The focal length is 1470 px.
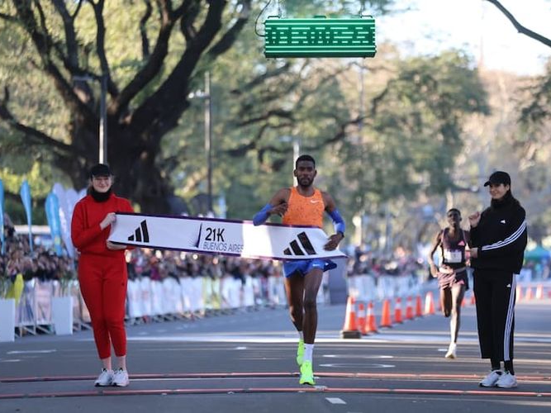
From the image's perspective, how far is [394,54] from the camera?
56159 mm

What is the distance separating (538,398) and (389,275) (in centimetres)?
5084

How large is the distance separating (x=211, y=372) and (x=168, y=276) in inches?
840

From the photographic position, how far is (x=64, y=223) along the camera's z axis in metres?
31.1

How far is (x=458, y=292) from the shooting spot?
1880cm

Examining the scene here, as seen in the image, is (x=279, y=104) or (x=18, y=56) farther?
(x=279, y=104)

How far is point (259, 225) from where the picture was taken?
1399cm

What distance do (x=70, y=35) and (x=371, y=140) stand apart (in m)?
29.6

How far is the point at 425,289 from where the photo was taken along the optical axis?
7651 centimetres

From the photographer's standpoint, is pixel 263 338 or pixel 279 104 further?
pixel 279 104

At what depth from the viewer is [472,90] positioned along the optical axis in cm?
5249

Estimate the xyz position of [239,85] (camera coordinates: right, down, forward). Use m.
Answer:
(-1.29, -4.31, 52.26)

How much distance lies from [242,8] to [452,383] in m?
22.9

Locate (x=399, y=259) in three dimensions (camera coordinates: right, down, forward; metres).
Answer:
(6.05, 2.60, 71.65)

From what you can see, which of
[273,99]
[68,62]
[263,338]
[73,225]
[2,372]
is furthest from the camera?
[273,99]

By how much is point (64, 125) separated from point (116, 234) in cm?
2763

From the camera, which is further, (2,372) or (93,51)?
(93,51)

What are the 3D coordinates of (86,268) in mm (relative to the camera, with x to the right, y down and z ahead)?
(-1664, 541, 12933)

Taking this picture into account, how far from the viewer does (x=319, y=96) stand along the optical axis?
179 ft

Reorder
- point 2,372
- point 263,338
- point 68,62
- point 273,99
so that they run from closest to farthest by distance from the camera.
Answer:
point 2,372 < point 263,338 < point 68,62 < point 273,99

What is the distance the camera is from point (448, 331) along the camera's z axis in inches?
1062

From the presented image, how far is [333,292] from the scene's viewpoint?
165 ft

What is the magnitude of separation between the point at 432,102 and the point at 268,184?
11.1 meters
